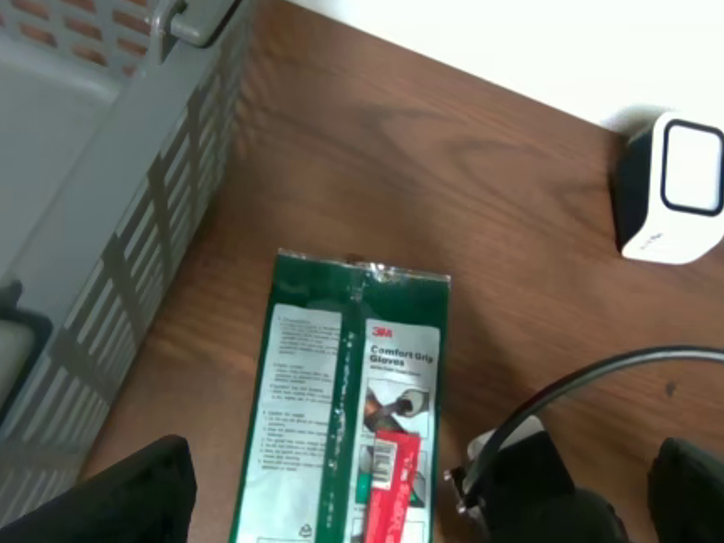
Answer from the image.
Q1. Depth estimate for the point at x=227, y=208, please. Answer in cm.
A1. Roughly 44.5 centimeters

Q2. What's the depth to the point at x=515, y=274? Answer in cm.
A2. Roughly 47.7 centimeters

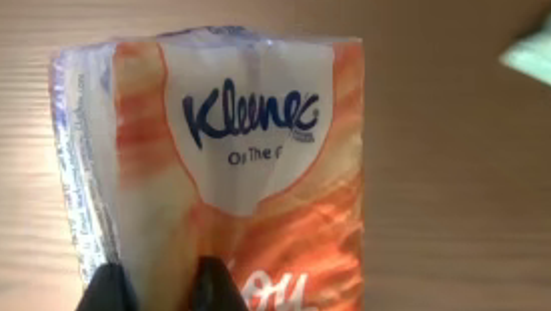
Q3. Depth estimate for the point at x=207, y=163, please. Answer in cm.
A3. Roughly 8.7 centimeters

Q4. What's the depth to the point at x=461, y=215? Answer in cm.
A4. Roughly 34.0 centimeters

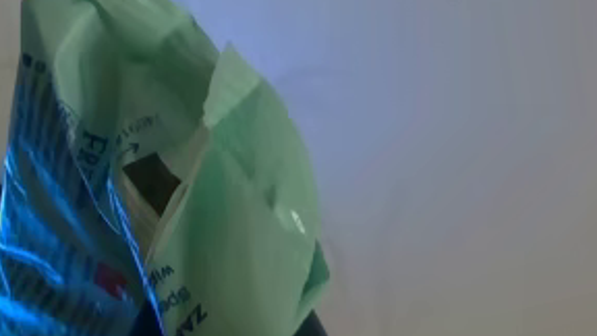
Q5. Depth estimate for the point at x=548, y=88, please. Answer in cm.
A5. Roughly 21.8 centimeters

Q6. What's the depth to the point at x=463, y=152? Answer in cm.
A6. Roughly 23.5 centimeters

